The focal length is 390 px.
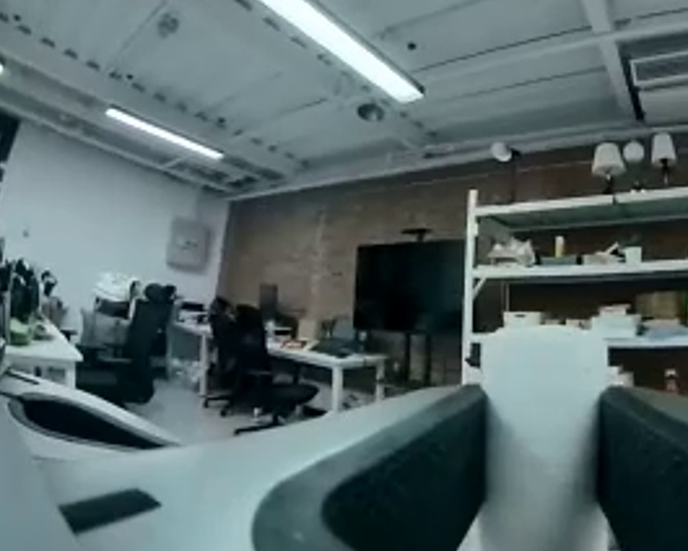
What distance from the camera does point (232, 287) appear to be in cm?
575.8

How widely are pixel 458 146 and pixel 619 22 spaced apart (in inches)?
71.24

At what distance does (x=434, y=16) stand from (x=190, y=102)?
8.682 feet

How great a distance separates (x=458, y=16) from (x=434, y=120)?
1.373m

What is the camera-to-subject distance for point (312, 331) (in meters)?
4.103

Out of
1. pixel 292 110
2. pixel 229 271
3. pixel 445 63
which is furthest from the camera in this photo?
pixel 229 271

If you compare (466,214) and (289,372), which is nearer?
(466,214)

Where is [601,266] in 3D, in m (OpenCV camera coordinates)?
(1.364, -0.004, 1.831)

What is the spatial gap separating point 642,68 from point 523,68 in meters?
0.845

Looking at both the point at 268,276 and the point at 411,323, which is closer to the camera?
the point at 411,323

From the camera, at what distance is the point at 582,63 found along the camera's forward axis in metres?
1.938

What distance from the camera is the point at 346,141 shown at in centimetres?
405.7

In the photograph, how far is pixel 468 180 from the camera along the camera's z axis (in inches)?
126.27

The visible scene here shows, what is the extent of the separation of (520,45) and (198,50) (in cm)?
235.9

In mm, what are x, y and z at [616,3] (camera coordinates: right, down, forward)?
(1296, -1448, 1386)

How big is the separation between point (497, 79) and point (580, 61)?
63.1cm

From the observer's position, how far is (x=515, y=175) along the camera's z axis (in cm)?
283.1

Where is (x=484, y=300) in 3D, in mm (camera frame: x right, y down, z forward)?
(1014, 210, 2859)

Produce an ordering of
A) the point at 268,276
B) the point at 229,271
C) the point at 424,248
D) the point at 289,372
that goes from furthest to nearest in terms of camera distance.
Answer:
the point at 229,271 → the point at 268,276 → the point at 289,372 → the point at 424,248

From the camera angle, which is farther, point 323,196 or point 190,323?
point 190,323

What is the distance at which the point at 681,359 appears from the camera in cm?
183.3

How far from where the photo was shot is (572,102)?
2.393 m

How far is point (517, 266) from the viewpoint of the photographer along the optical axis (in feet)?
7.387
